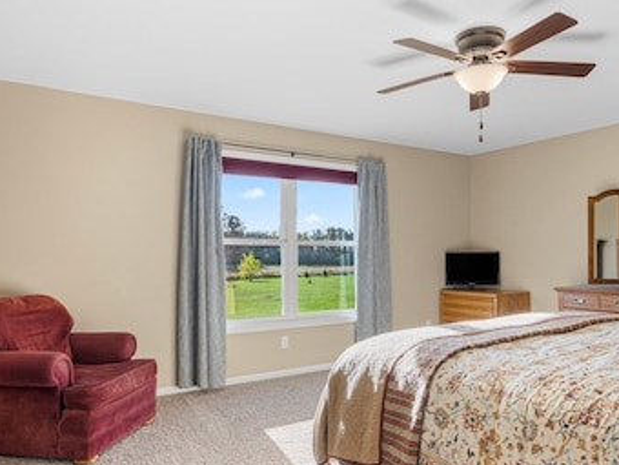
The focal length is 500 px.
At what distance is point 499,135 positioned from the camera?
5188 mm

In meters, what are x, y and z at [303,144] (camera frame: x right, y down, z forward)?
(-0.05, -0.85, 5.02)

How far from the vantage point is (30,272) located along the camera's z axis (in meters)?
3.79

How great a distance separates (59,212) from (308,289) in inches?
94.4

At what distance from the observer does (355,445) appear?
2035mm

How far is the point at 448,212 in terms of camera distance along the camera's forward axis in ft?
19.6

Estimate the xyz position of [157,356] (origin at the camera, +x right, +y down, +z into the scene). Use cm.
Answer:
(-127, 106, 423)

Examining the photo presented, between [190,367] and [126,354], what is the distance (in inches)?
34.2

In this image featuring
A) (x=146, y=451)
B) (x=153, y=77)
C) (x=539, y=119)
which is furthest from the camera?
(x=539, y=119)

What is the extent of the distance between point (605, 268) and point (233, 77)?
379 cm

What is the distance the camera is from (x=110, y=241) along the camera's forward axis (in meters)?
4.10

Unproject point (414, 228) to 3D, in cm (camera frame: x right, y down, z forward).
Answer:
(121, -3, 568)

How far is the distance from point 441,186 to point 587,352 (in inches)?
160

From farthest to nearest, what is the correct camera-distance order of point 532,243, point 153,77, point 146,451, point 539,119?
point 532,243, point 539,119, point 153,77, point 146,451

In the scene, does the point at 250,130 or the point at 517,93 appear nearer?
the point at 517,93

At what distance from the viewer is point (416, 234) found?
5694 millimetres

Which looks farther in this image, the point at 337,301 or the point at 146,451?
the point at 337,301

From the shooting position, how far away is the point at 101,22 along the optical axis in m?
2.86

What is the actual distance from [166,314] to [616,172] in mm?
4325

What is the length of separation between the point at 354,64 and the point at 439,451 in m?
2.47

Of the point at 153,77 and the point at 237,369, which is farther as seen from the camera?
the point at 237,369

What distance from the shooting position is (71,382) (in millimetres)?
2920

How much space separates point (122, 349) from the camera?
3.50m
